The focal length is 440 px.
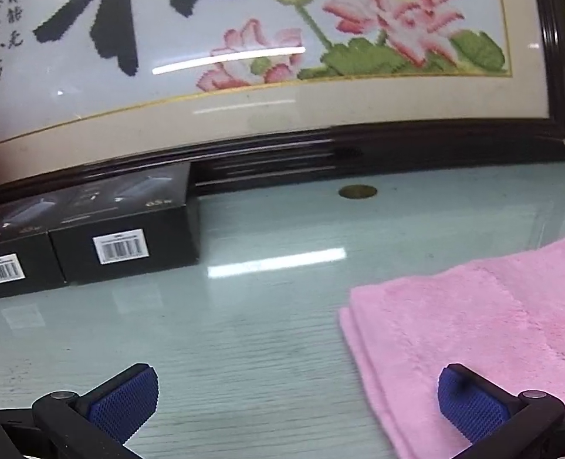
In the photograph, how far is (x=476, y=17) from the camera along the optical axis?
1.280 feet

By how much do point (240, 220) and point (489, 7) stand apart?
34.4cm

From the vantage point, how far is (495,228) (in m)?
0.31

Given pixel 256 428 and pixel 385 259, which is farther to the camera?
pixel 385 259

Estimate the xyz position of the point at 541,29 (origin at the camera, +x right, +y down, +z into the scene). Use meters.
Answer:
(0.282, -0.229, 0.387)

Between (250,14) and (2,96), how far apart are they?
27.9 cm

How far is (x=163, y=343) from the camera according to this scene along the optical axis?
0.23m

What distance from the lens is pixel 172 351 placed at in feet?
0.74

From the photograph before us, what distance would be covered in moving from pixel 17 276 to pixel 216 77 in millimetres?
252

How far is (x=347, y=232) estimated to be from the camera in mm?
327

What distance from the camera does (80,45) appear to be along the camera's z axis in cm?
38.6

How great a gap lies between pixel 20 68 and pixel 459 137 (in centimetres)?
46.4

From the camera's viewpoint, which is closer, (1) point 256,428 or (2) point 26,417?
(2) point 26,417

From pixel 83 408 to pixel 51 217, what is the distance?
250mm

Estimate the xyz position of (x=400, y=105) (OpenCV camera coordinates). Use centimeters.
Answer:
(11.5, -12.4, 41.2)

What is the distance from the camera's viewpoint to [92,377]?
0.21 m

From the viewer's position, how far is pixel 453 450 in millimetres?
136

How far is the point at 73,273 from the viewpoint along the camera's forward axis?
29.3 cm

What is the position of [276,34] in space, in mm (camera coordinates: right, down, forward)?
(-7, -188, 394)

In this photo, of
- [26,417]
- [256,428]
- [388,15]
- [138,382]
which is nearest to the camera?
[26,417]

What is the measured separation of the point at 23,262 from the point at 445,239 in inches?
12.23

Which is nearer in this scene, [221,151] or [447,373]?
[447,373]

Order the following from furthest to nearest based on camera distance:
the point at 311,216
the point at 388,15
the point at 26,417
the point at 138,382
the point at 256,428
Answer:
the point at 388,15, the point at 311,216, the point at 256,428, the point at 138,382, the point at 26,417
